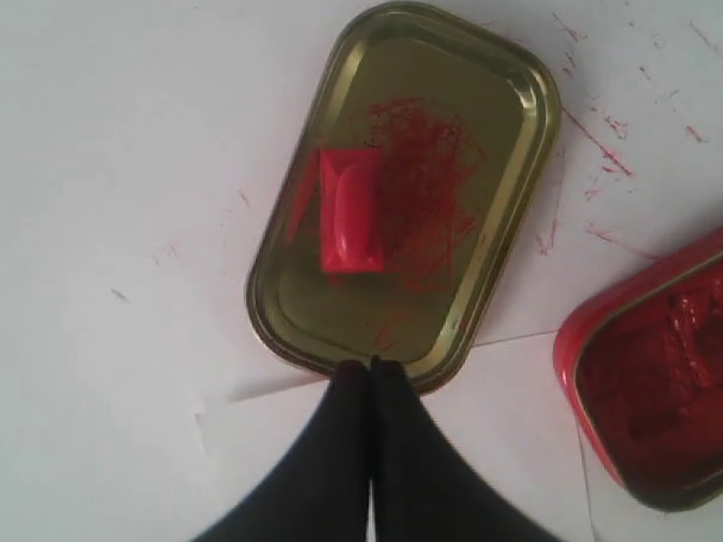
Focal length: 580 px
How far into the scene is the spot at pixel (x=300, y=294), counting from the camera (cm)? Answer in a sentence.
In this image, the depth of the spot at pixel (x=300, y=294) is roughly 22.1 cm.
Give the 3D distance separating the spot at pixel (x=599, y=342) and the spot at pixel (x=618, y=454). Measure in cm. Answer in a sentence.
From the spot at pixel (x=599, y=342) to the spot at pixel (x=618, y=454) it is 4.2 cm.
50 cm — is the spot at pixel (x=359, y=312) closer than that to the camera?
yes
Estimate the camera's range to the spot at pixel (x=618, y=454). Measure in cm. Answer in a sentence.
Along the camera's viewing axis, the spot at pixel (x=618, y=454) is 22.5 cm out.
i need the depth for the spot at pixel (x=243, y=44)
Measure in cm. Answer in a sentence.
The distance from the camera to the spot at pixel (x=243, y=44) comes out to 20.9 cm.
